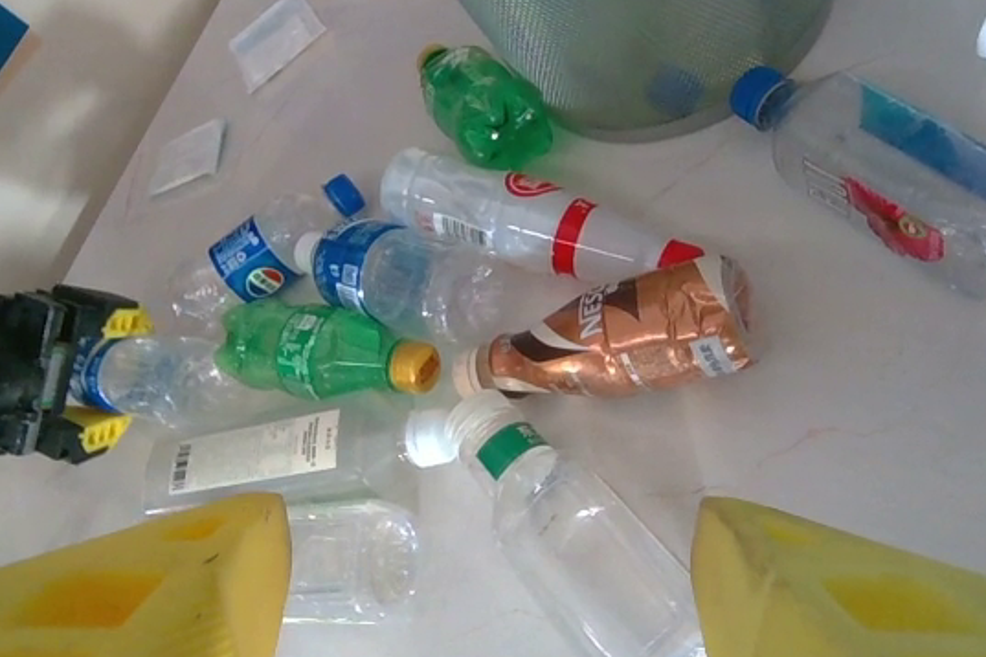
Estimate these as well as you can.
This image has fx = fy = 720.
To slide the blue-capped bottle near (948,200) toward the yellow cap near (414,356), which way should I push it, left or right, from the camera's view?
left
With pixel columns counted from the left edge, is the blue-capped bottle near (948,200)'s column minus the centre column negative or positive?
positive
